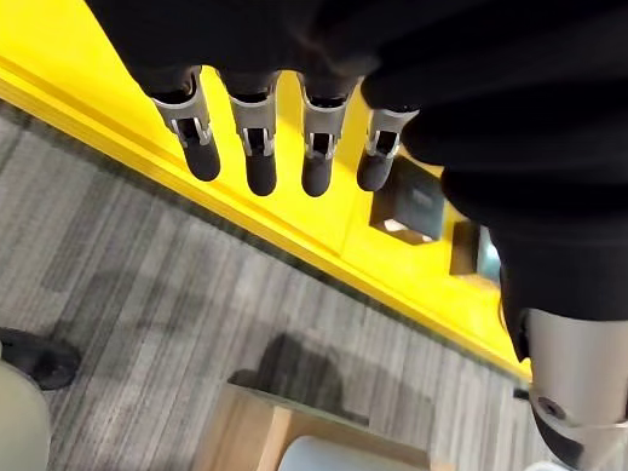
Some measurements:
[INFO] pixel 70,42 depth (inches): 15.4
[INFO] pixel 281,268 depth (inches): 27.8
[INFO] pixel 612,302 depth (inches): 2.5
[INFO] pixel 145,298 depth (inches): 22.6
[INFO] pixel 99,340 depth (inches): 21.1
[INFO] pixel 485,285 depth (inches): 27.7
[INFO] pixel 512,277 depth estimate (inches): 3.1
